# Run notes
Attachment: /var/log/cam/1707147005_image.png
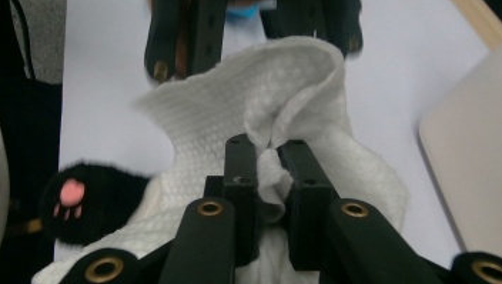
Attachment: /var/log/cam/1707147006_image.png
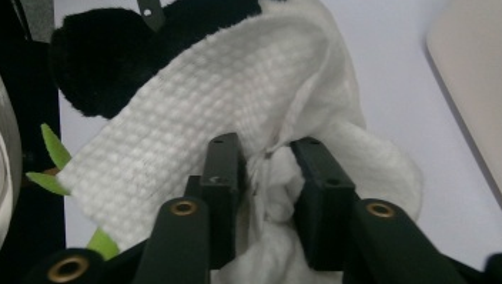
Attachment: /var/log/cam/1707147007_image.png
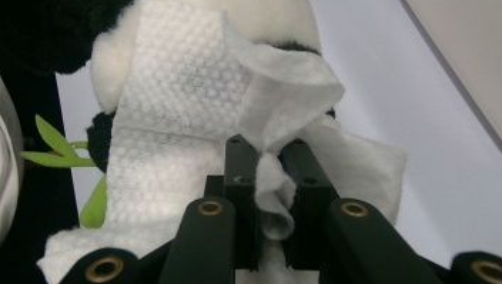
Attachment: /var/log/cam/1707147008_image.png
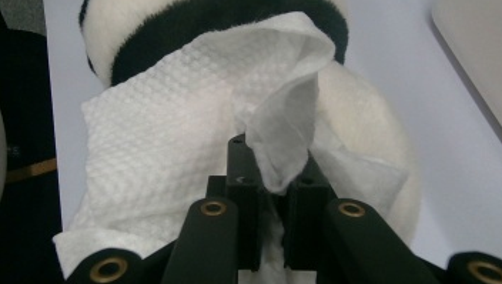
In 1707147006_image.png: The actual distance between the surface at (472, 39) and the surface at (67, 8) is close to 355 millimeters.
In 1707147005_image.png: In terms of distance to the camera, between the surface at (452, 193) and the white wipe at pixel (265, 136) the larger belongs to the surface at (452, 193).
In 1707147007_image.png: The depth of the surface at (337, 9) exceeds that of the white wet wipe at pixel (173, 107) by 209 millimeters.
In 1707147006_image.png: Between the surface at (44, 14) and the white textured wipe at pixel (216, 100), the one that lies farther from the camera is the surface at (44, 14).
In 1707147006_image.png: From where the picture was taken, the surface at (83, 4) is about 291 millimeters away.
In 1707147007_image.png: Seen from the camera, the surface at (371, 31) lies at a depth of 297 millimeters.
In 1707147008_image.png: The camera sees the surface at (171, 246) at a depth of 67 millimeters.
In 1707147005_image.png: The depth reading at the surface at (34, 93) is 366 millimeters.
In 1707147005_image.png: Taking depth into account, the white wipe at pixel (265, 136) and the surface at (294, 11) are 63 millimeters apart.
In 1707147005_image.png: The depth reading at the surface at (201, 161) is 124 millimeters.
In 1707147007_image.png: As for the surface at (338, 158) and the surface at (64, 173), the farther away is the surface at (64, 173).
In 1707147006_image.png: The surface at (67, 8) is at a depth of 287 millimeters.
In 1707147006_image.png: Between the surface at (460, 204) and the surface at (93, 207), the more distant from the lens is the surface at (460, 204).
